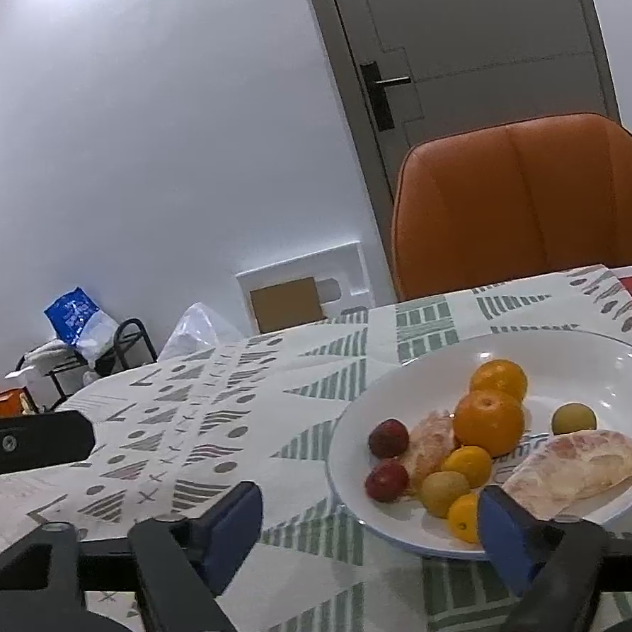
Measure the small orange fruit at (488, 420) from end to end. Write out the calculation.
Actual span ≈ 4.1 cm
Edges: (455, 408), (522, 433)
Span in the image = √((522 − 455)² + (433 − 408)²) = 72 px
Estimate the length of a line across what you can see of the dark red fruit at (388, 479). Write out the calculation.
Actual span ≈ 2.4 cm
Edges: (370, 498), (403, 465)
Span in the image = √((403 − 370)² + (498 − 465)²) = 47 px
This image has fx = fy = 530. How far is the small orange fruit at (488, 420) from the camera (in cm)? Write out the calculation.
Depth = focal length × actual span ÷ span in the image = 530 × 4.1 ÷ 72 = 30.2 cm
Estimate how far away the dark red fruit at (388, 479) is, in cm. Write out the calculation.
Depth = focal length × actual span ÷ span in the image = 530 × 2.4 ÷ 47 = 27.1 cm
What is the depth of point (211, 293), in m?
1.868
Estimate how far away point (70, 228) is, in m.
1.788
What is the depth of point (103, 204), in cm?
173.8
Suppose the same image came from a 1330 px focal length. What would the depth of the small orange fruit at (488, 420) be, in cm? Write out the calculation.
Depth = focal length × actual span ÷ span in the image = 1330 × 4.1 ÷ 72 = 75.7 cm
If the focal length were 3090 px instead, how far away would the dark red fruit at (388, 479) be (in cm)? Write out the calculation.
Depth = focal length × actual span ÷ span in the image = 3090 × 2.4 ÷ 47 = 157.8 cm
